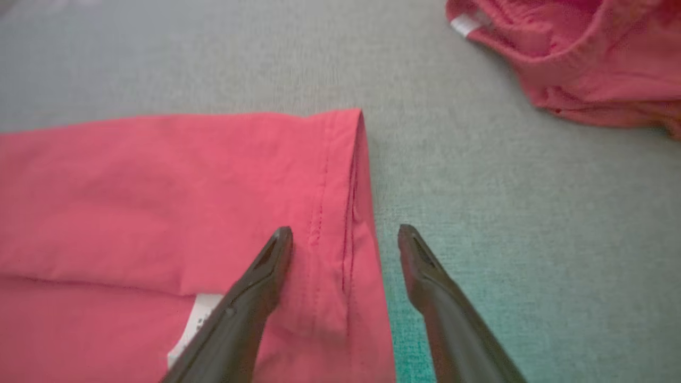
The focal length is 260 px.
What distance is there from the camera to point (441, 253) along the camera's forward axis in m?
0.122

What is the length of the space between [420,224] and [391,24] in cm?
16.2

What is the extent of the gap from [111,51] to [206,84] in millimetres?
107

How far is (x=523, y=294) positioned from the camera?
115mm

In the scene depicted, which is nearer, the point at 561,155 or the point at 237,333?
the point at 237,333

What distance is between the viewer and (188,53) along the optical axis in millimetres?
187

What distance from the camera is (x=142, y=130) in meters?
0.142

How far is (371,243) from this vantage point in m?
0.116

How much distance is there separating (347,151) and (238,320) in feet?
0.283

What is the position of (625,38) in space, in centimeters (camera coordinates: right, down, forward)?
(14.9, -9.2, 12.6)

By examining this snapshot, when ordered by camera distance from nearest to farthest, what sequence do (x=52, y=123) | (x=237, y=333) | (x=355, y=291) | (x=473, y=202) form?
(x=237, y=333)
(x=355, y=291)
(x=473, y=202)
(x=52, y=123)

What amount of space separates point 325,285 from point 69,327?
12.0 cm

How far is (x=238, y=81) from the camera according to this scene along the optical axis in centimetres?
17.0

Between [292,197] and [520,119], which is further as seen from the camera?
[520,119]

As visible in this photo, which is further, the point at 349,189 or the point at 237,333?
the point at 349,189

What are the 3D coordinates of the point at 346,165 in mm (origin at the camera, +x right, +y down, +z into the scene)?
(2, -22, 122)

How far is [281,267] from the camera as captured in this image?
0.090 m

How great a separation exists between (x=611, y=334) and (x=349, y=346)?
4.47 inches

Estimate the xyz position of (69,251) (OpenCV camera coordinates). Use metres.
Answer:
(-0.128, 0.018, 0.118)

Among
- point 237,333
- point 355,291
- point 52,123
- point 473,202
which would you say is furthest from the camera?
point 52,123

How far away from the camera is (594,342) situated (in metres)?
0.106

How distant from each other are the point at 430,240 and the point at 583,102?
0.386 feet

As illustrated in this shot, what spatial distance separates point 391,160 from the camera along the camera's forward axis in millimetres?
141
